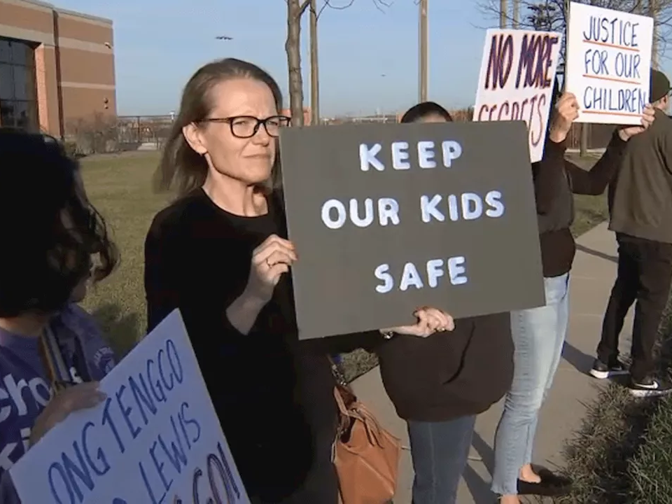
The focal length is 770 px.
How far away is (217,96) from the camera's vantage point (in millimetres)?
2011

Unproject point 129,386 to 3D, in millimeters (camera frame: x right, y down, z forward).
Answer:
(-364, 237, 1355)

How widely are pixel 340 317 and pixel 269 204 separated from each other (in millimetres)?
436

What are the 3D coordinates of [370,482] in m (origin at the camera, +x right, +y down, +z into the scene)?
(0.12, 0.80, 2.64)

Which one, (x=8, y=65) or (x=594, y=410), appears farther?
(x=8, y=65)

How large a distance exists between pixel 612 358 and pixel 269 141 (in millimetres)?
3660

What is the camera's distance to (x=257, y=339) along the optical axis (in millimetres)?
1954

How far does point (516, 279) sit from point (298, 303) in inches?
26.4

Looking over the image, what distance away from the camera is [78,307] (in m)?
1.65

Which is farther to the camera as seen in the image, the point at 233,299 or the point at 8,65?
the point at 8,65

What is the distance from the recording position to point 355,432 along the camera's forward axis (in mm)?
2654

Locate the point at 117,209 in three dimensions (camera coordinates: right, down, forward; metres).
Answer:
(-3.91, -0.76, 13.76)

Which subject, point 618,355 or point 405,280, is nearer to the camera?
point 405,280

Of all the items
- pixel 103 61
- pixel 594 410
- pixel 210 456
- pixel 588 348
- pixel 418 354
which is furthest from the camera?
pixel 103 61

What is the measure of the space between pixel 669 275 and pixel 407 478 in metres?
2.35

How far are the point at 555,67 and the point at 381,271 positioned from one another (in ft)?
4.53

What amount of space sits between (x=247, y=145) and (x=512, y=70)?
4.65 ft

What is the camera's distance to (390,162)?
2.04 m

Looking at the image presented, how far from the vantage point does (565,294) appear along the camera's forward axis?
3.29 meters

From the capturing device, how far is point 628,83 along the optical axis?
12.3ft

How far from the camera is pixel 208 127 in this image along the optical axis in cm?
204

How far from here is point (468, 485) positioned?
3.56 m

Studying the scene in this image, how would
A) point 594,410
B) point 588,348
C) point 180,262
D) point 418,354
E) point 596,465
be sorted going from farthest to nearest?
point 588,348 → point 594,410 → point 596,465 → point 418,354 → point 180,262
